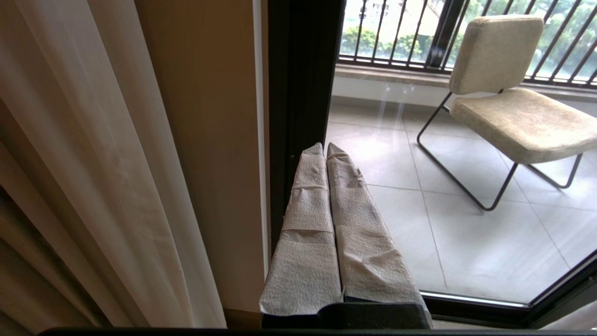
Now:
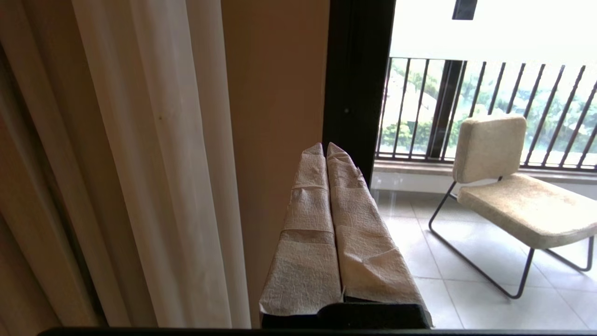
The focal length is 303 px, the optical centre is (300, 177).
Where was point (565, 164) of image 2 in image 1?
[574, 80]
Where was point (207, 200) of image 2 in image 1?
[105, 63]
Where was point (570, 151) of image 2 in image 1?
[584, 65]
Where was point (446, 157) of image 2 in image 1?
[446, 67]
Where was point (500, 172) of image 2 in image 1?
[501, 84]
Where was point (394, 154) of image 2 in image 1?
[391, 61]
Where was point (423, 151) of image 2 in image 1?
[423, 59]
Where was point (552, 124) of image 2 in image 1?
[571, 34]
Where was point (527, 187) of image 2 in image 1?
[526, 101]
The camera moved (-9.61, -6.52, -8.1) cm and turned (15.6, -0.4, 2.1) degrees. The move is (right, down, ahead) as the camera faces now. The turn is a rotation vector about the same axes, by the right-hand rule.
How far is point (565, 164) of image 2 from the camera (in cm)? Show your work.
Match in image 1: (574, 80)
Lens distortion: small
Corrected for the turn = (574, 80) rotated by (-15.6, 0.4, -2.1) degrees = (562, 156)
Disparity in y = 156 - 164 = -8 px, too small to triangulate
Depth by eye ≈ 221.0 cm
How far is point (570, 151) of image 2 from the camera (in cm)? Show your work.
Match in image 1: (584, 65)
Lens distortion: small
Corrected for the turn = (584, 65) rotated by (-15.6, 0.4, -2.1) degrees = (567, 142)
Disparity in y = 142 - 151 = -9 px, too small to triangulate
Depth by eye ≈ 216.1 cm
